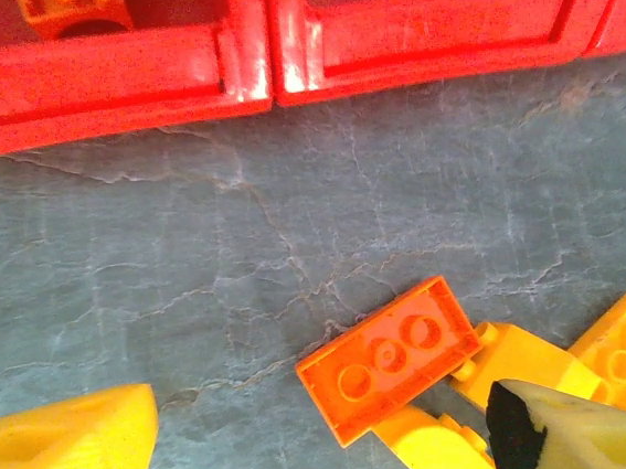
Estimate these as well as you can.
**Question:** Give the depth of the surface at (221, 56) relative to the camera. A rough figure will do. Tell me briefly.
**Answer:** Approximately 13 cm.

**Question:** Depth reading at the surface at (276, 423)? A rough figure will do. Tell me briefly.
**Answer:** 16 cm.

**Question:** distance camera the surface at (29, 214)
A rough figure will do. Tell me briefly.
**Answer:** Roughly 15 cm.

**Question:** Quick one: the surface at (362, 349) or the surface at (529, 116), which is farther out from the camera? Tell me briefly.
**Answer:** The surface at (529, 116), by depth.

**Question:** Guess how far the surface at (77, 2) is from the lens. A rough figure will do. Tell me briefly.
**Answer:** 14 cm from the camera.

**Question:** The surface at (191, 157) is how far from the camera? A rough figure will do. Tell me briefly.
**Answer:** 17 cm, roughly.

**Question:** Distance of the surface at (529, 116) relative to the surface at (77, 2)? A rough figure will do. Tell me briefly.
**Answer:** Looks like 18 cm.

